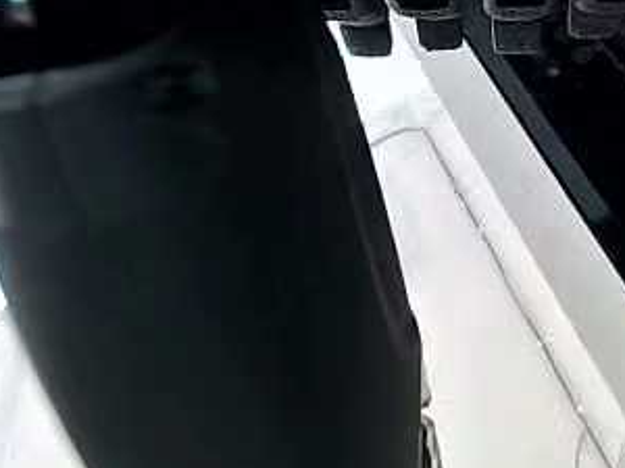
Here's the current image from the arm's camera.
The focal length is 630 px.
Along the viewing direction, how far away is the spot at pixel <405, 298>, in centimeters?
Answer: 7.7 centimeters
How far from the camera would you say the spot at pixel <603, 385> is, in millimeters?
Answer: 289 millimeters
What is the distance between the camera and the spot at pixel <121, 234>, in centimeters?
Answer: 5.3 centimeters
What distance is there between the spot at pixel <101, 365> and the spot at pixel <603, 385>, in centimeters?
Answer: 28.5 centimeters
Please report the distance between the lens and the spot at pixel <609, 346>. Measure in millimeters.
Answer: 287 millimeters
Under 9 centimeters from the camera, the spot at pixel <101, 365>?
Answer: Yes
